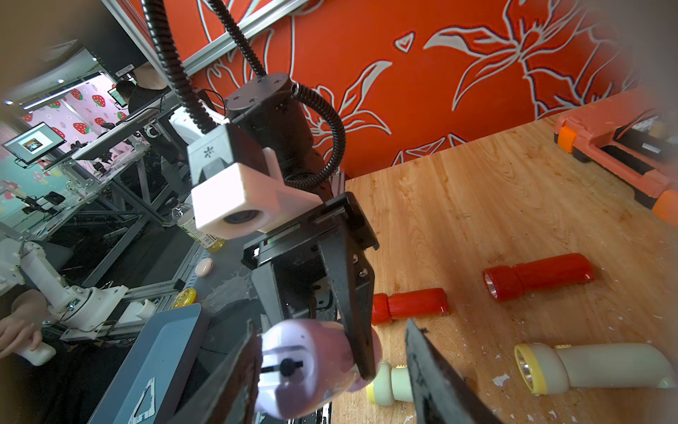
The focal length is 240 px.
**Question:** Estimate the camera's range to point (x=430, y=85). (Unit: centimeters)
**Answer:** Approx. 58.4 centimeters

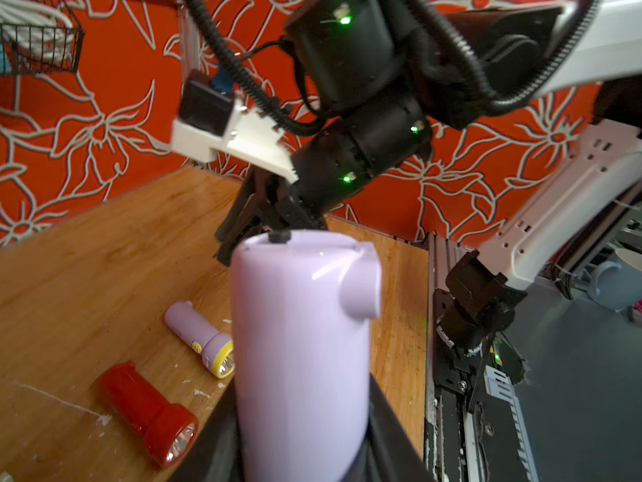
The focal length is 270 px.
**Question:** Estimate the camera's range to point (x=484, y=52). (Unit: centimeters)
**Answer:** Approx. 17.4 centimeters

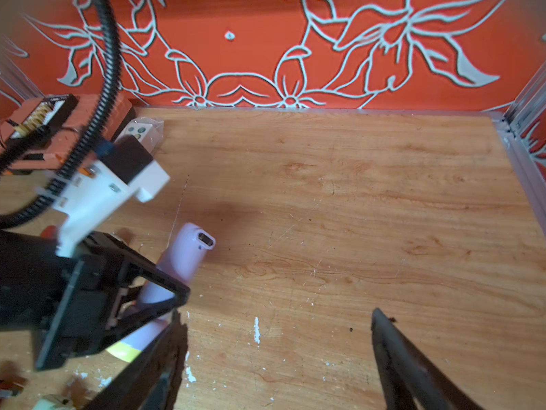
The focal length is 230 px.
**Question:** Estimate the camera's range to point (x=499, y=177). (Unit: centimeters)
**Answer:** Approx. 36.7 centimeters

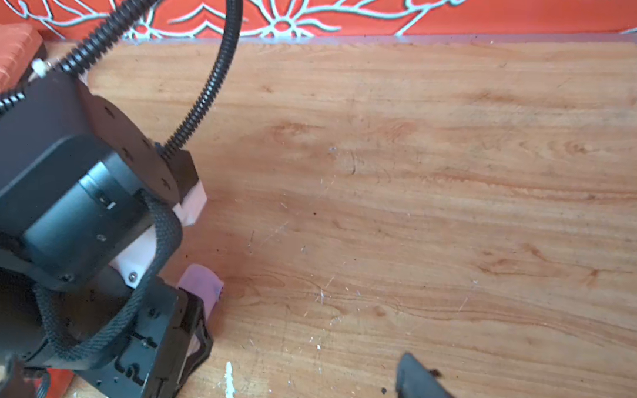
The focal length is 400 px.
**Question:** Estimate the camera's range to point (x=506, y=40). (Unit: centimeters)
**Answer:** Approx. 55.2 centimeters

